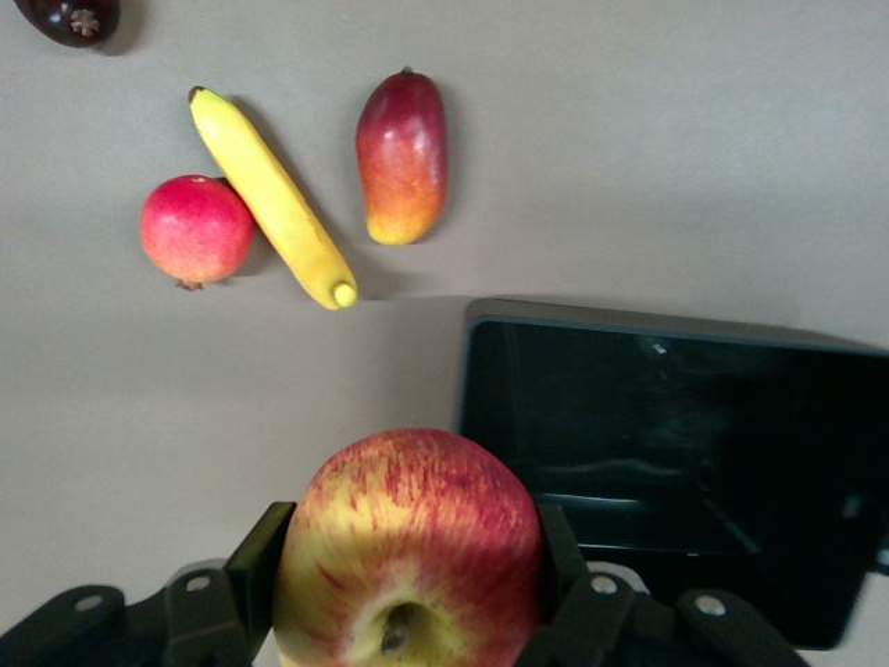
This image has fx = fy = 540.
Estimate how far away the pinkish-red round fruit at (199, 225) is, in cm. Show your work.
Actual size ~ 7.6 cm
Endpoints: (158, 267), (233, 192)
Size in pixels = sqrt((233 - 158)**2 + (267 - 192)**2) = 106 px
Distance from the camera = focal length * actual size / size in pixels = 540 * 7.6 / 106 = 38.7 cm
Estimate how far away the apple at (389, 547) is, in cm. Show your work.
Actual size ~ 6.5 cm
Endpoints: (284, 547), (542, 547)
Size in pixels = 542 - 284 = 258 px
Distance from the camera = focal length * actual size / size in pixels = 540 * 6.5 / 258 = 13.6 cm
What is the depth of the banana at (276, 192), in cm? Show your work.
Actual size ~ 3.8 cm
Endpoints: (251, 210), (292, 182)
Size in pixels = sqrt((292 - 251)**2 + (210 - 182)**2) = 50 px
Distance from the camera = focal length * actual size / size in pixels = 540 * 3.8 / 50 = 41.0 cm
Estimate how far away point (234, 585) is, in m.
0.116
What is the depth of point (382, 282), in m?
0.457
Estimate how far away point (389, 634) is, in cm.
12.8
